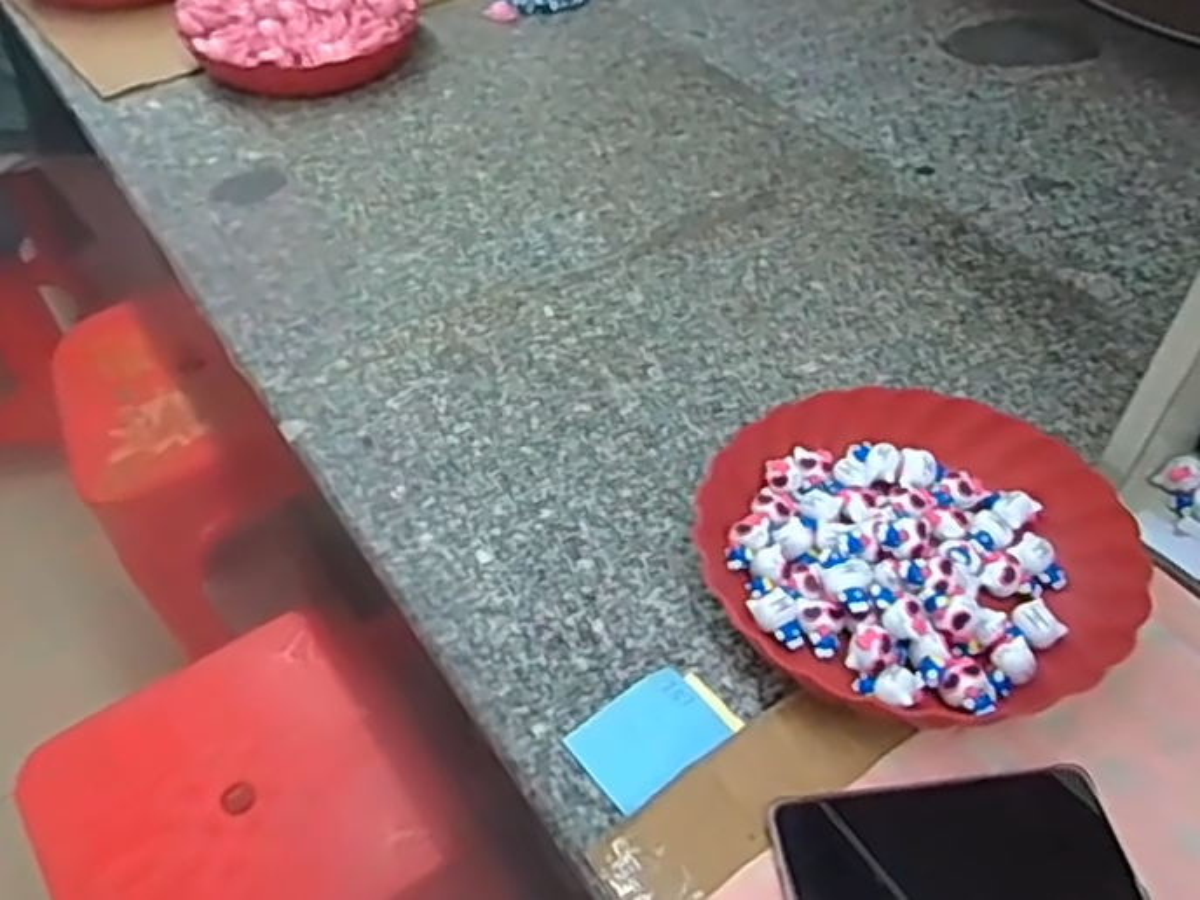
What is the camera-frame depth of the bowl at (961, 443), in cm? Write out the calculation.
Edge pixels: (699, 555), (1151, 558)
True size across the line of sight ≈ 27.5 cm
Apparent size = √((1151 − 699)² + (558 − 555)²) = 452 px
Focal length ≈ 1010 px
Depth = focal length × true size / apparent size = 1010 × 27.5 / 452 = 61.4 cm
